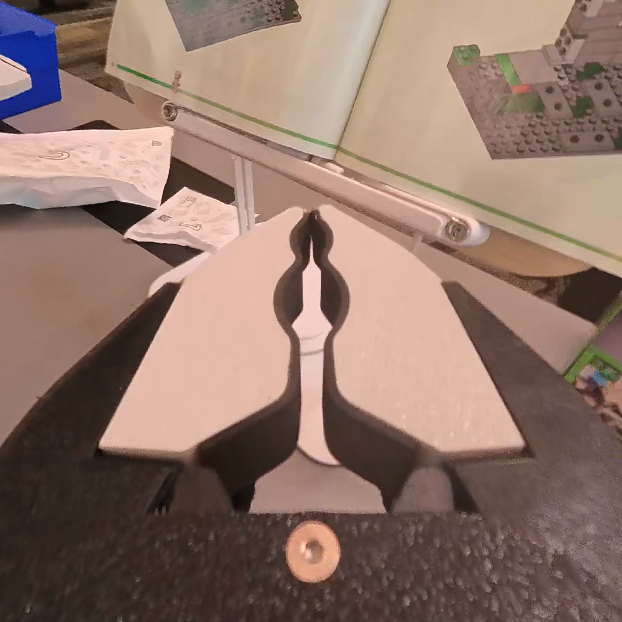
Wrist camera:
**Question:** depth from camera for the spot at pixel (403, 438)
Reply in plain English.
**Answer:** The camera is 6.9 cm from the spot at pixel (403, 438).

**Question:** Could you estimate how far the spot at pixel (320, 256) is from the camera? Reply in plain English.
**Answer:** The depth is 11.7 cm.

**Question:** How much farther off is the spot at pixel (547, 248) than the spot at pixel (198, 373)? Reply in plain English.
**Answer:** 14.4 cm farther.

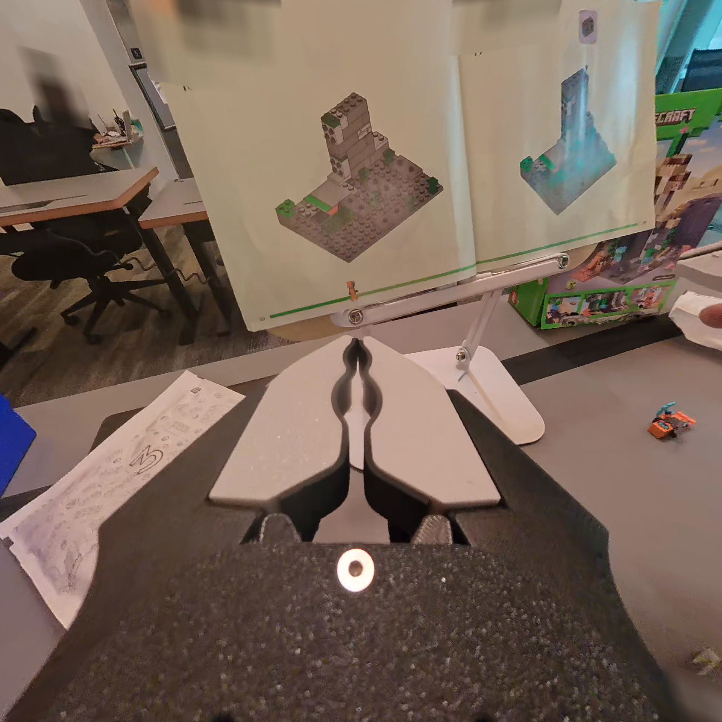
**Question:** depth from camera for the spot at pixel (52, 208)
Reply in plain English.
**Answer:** The camera is 112.7 cm from the spot at pixel (52, 208).

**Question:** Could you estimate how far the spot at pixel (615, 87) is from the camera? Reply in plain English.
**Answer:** The depth is 24.7 cm.

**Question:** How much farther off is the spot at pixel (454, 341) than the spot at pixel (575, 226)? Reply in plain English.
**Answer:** 19.4 cm farther.

